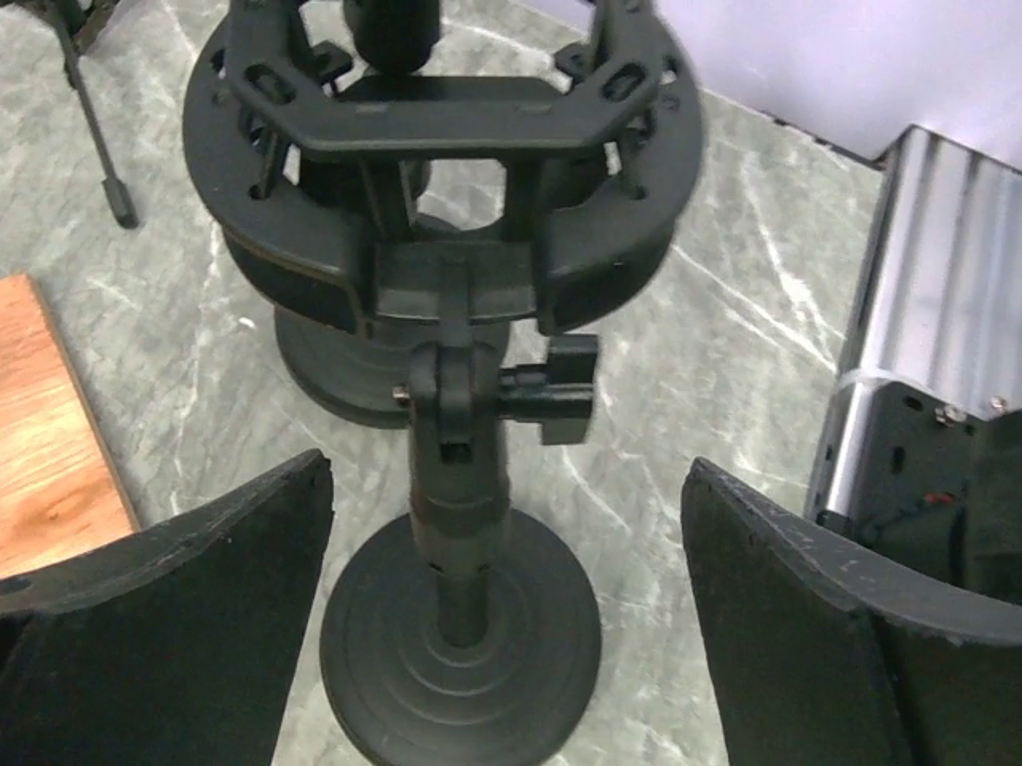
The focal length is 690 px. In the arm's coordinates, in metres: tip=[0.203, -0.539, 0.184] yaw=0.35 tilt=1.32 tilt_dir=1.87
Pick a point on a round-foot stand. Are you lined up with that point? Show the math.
Round-foot stand: at (435, 702)
Where the gripper would land if lowered vertically: (506, 468)
Gap right in the picture ≈ -0.005 m
Gap up in the picture ≈ -0.047 m
Picture right, in the arm's axes = (cos(yaw), sin(yaw)) = (cos(0.35), sin(0.35)) = (0.939, 0.343)
Picture up, in the arm's axes = (-sin(yaw), cos(yaw)) = (-0.343, 0.939)
Move = gap right * picture right + gap up * picture up = -0.005 * (0.939, 0.343) + (-0.047) * (-0.343, 0.939) = (0.011, -0.046) m
Goal = tip + move = (0.203, -0.539) + (0.011, -0.046) = (0.214, -0.585) m
Distance to move = sqrt(0.011^2 + (-0.046)^2) = 0.047 m
Lined up (within 0.02 m)? 0.047 >= 0.02, so no
